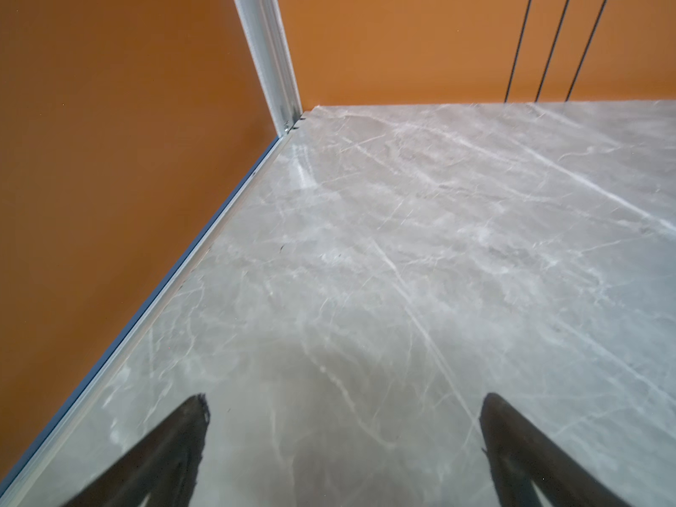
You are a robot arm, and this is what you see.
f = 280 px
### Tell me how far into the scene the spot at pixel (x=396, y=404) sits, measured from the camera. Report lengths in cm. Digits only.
16.9

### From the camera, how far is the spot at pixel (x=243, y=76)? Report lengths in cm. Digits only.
39.1

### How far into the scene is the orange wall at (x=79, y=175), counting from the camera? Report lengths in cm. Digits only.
22.9

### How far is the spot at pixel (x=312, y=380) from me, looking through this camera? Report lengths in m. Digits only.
0.187

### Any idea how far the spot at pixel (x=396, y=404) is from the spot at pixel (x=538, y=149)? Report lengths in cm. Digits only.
28.6

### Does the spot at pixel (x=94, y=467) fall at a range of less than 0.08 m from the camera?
no

